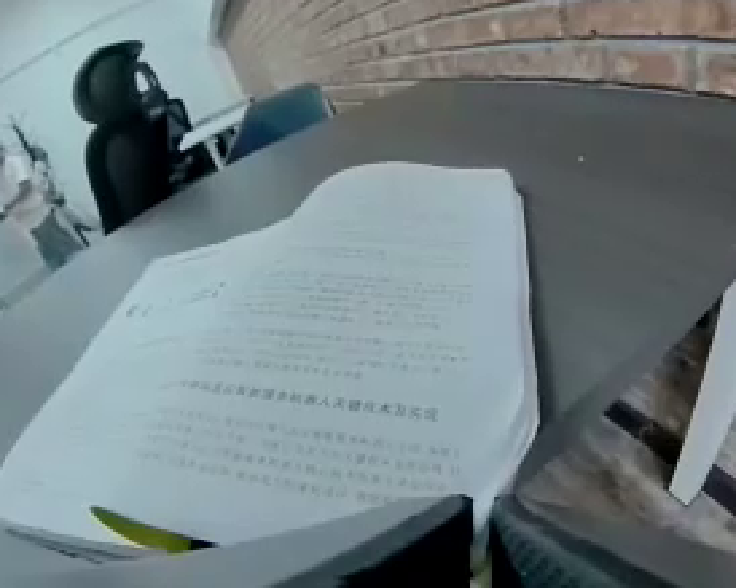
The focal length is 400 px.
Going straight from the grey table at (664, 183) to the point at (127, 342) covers 38.5 cm.
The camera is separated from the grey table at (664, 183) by 21.2 cm.
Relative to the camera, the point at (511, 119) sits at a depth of 42.2 cm.
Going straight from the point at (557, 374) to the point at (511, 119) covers 37.4 cm.
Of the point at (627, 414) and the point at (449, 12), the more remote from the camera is the point at (627, 414).
